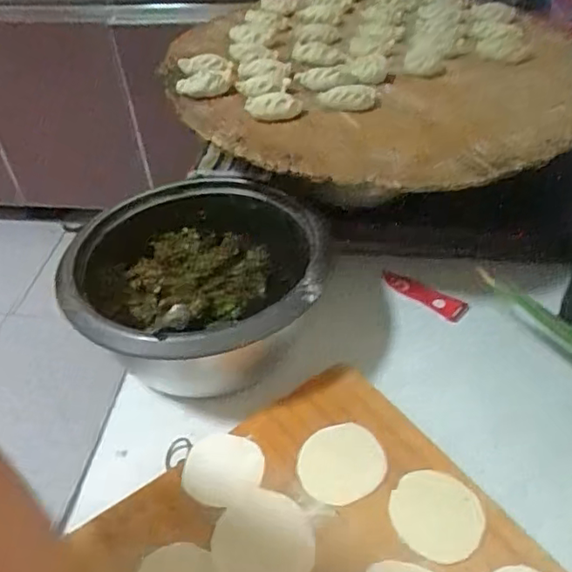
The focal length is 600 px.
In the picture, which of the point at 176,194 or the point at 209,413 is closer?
the point at 209,413

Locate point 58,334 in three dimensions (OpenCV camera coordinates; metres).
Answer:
(-0.632, 0.134, 1.683)

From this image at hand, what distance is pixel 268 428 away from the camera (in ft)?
1.726

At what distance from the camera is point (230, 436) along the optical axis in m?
0.524

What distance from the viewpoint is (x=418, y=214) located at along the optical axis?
0.654m

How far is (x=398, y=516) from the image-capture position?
466mm

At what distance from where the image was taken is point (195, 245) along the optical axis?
67.2cm

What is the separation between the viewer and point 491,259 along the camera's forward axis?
27.61 inches

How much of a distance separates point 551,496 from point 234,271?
36.5 cm

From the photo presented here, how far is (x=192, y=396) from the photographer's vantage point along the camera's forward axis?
0.581m

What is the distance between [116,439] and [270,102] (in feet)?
1.169

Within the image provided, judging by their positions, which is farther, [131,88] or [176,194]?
[131,88]

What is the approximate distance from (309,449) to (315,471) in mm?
20

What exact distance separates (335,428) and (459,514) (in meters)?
0.120

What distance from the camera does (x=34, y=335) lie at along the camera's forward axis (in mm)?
1704

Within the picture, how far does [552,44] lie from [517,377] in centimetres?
40.5

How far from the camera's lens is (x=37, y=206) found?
1.912 meters

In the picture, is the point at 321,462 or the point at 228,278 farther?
the point at 228,278

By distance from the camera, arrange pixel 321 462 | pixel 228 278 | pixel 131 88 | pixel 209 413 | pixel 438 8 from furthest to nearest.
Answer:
pixel 131 88
pixel 438 8
pixel 228 278
pixel 209 413
pixel 321 462

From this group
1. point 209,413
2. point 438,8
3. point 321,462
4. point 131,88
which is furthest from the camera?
point 131,88

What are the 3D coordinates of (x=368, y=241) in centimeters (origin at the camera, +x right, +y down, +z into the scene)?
(9.6, -5.1, 69.8)

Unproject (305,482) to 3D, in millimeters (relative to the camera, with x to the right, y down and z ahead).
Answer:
(16, 159, 491)
